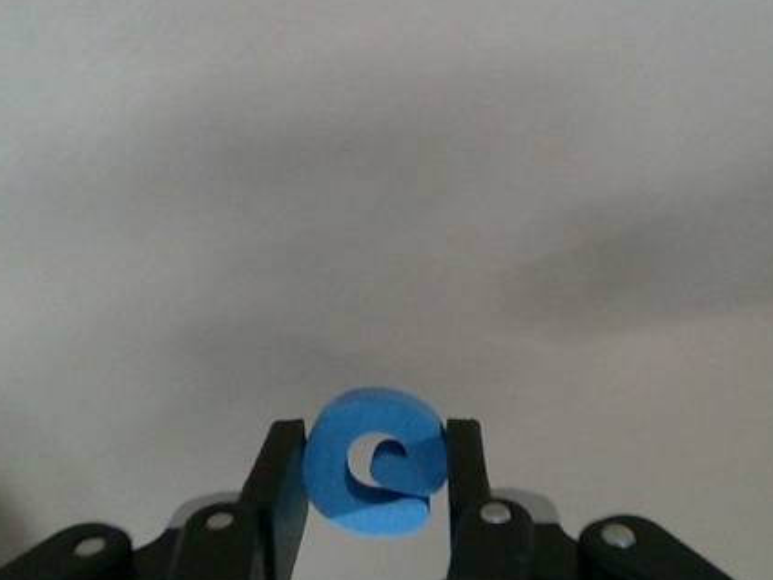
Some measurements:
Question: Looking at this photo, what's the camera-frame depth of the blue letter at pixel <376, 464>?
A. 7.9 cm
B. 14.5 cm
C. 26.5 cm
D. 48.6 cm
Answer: B. 14.5 cm

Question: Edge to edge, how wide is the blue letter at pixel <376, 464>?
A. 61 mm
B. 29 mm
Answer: B. 29 mm

